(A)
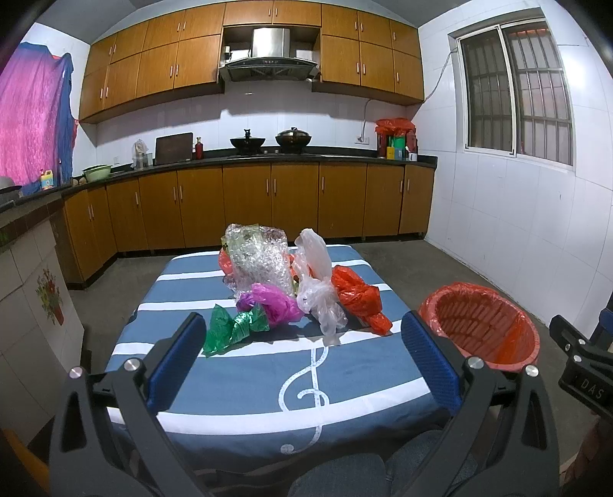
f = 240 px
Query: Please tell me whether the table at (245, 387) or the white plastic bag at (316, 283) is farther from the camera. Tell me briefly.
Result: Probably the white plastic bag.
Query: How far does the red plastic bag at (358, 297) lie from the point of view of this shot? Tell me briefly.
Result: Looks like 0.4 m.
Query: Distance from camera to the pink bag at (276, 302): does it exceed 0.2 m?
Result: Yes.
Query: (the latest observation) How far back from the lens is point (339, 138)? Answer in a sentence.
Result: I'd estimate 2.2 m.
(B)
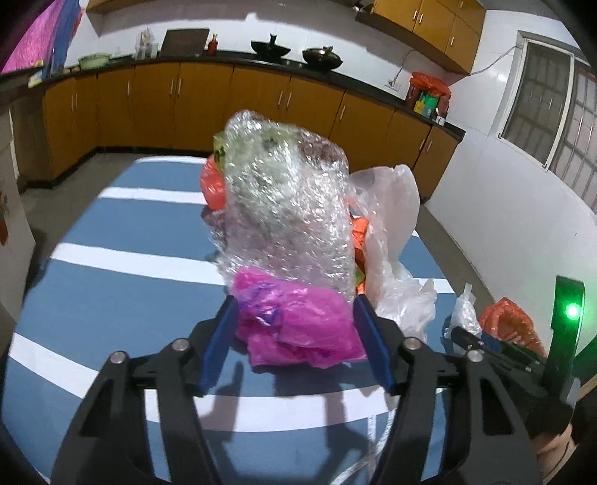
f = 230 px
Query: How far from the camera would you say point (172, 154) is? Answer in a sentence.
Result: Point (172, 154) sits about 1.5 m away.
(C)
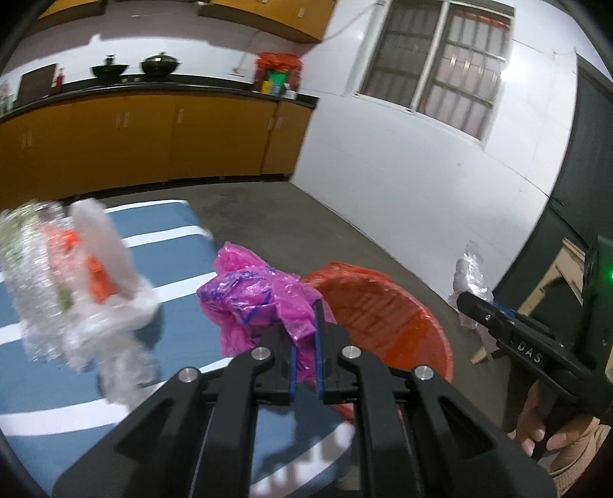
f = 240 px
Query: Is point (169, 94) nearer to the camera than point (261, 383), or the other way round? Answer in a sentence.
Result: It looks like point (261, 383) is nearer.
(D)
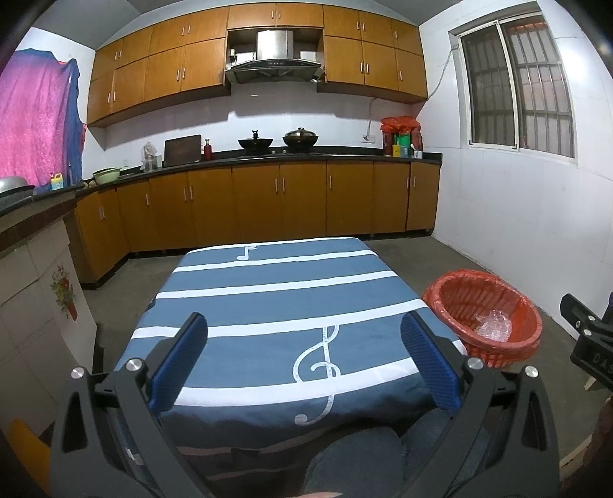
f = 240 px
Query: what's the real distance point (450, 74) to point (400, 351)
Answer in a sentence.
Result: The distance is about 2.4 m.
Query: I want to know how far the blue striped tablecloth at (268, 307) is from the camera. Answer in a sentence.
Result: Its depth is about 0.4 m.
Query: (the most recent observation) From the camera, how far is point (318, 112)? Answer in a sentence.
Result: Point (318, 112) sits about 2.1 m away.
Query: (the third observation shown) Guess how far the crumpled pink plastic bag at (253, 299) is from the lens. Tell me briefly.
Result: Depth: 0.1 m.
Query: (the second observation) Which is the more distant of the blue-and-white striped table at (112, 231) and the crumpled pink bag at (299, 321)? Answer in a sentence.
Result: The blue-and-white striped table sits farther back.
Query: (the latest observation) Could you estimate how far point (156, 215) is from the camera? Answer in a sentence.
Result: That's 1.7 m.
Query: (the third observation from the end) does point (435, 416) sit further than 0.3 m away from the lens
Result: No.
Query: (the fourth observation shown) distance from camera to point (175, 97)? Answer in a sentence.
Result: I'd say 1.6 m.
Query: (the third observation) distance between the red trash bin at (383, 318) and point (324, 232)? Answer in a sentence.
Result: My estimate is 1.2 m.
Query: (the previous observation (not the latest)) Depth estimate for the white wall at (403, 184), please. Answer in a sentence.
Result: The camera is 1.4 m from the white wall at (403, 184).
